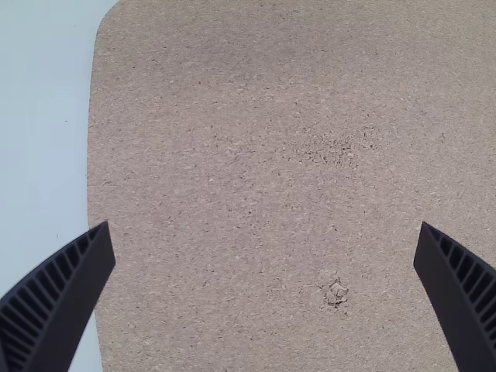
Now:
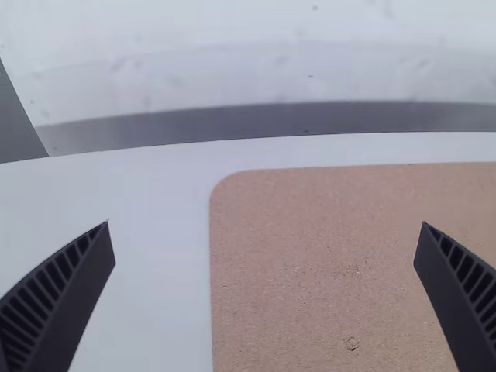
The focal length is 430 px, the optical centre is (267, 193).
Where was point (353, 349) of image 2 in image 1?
[337, 303]
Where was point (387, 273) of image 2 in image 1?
[401, 159]
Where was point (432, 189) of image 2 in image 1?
[466, 23]
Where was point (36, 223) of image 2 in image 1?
out of view
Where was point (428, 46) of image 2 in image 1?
out of view
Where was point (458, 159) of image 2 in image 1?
out of view
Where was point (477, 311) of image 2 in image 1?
on the gripper
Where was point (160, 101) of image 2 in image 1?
out of view
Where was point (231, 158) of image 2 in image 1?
out of view
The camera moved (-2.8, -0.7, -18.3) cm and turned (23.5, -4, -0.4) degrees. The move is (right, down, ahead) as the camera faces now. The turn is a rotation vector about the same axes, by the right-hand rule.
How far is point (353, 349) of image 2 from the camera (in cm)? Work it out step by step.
Match in image 1: (337, 303)
Lens distortion: too large to triangulate
Depth by eye ≈ 34.0 cm
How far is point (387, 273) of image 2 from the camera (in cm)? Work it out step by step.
Match in image 1: (401, 159)
Lens distortion: too large to triangulate
Depth by eye ≈ 37.9 cm
